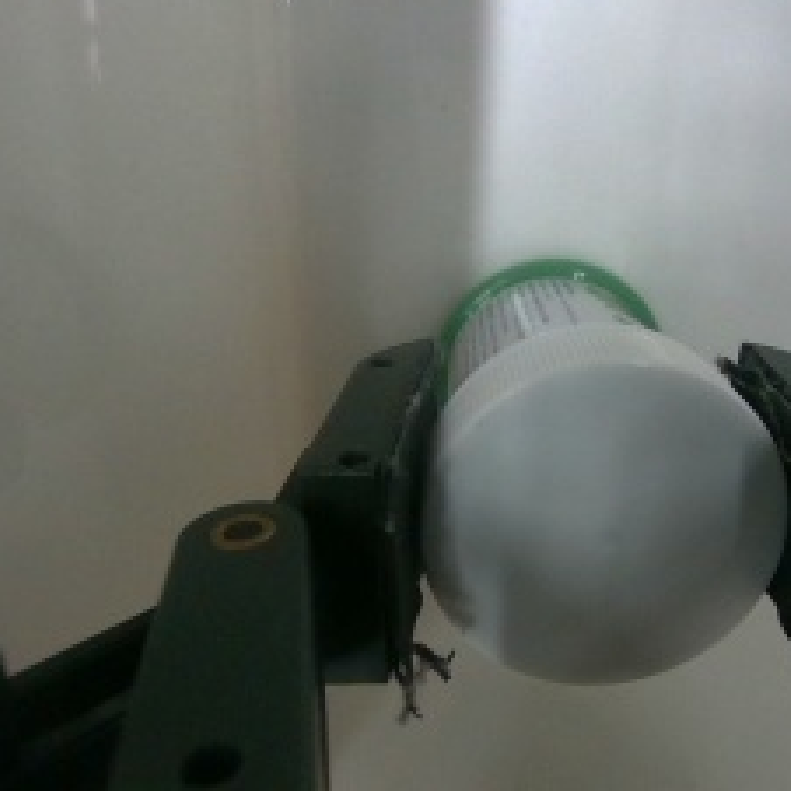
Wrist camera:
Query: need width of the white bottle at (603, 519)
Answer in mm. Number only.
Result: 38
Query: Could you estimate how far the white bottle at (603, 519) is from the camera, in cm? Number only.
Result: 8
